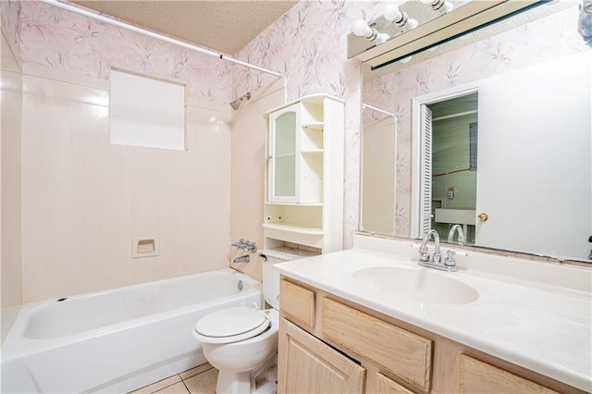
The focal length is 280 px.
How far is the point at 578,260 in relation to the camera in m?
0.87

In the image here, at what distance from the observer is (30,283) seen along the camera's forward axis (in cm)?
178

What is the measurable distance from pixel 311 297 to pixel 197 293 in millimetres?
1629

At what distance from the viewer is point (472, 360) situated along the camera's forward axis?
0.62 meters

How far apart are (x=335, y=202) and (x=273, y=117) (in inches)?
27.2

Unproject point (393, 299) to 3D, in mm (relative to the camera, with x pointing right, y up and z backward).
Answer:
(292, -305, -822)

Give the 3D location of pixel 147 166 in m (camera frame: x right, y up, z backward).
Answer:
(-1.18, 0.25, -2.19)

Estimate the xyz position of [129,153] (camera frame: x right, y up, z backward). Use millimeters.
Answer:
(-1276, 338, -2115)

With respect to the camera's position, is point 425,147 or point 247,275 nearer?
point 425,147

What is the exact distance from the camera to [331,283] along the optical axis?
3.15 feet

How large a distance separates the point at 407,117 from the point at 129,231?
2.09 metres

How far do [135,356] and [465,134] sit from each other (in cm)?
197

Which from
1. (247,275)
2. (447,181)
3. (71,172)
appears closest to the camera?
(447,181)

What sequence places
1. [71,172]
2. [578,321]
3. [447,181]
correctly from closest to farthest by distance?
[578,321], [447,181], [71,172]

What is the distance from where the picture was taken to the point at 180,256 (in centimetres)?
235

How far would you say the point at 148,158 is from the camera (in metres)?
2.20

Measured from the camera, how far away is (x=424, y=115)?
4.17ft

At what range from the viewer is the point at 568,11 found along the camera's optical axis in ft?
2.98

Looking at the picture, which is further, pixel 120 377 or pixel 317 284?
pixel 120 377

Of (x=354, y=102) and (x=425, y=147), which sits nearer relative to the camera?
(x=425, y=147)

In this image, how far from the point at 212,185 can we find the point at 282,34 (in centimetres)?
137

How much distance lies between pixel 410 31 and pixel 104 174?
84.9 inches

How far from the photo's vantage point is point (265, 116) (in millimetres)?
1881
